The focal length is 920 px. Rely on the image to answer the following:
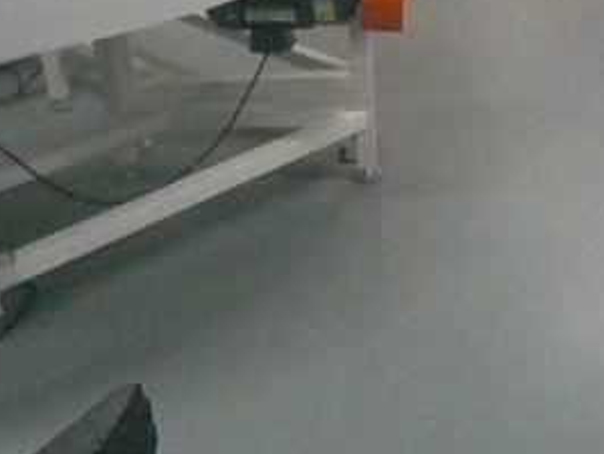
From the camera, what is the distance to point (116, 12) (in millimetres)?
1307

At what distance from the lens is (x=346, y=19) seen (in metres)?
1.757

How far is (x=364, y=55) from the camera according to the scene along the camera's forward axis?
1956 millimetres

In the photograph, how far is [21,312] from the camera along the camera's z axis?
1.808 m

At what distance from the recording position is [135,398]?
0.103 meters

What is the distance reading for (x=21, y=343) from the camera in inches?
68.00
